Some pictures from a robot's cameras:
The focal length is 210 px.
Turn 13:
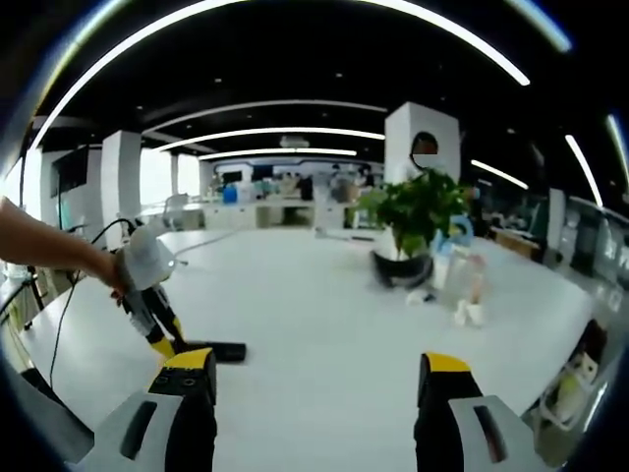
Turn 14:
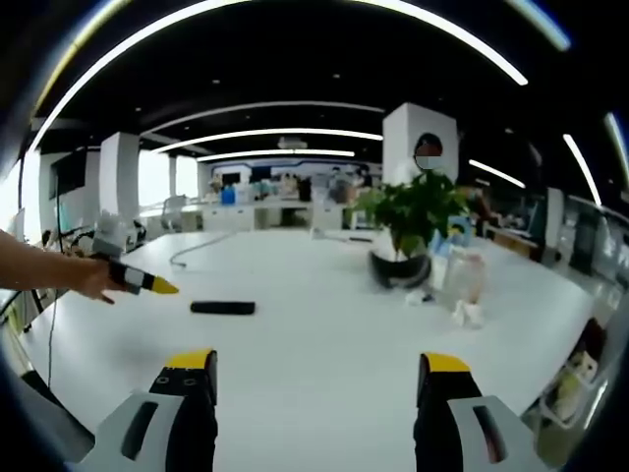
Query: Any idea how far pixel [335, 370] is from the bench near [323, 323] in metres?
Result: 0.117 m.
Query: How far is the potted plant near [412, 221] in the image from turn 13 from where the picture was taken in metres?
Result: 0.506 m.
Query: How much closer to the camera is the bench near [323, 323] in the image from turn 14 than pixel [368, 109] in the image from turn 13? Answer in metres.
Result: 2.856 m.
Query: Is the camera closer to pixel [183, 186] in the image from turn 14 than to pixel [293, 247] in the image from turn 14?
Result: Nope.
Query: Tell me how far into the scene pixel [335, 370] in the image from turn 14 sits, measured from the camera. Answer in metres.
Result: 0.269 m.
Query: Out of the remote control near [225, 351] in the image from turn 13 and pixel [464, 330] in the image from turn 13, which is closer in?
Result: The remote control near [225, 351] in the image from turn 13.
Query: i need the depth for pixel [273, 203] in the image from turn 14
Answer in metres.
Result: 3.067 m.
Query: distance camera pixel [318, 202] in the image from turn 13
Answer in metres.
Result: 3.083 m.
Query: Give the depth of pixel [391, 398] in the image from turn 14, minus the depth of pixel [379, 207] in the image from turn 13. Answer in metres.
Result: -0.375 m.
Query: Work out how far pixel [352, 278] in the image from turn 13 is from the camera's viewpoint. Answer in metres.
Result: 0.576 m.
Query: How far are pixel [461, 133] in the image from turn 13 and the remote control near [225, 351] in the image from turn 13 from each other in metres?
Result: 4.039 m.
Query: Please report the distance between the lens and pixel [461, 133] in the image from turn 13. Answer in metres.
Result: 2.436 m.
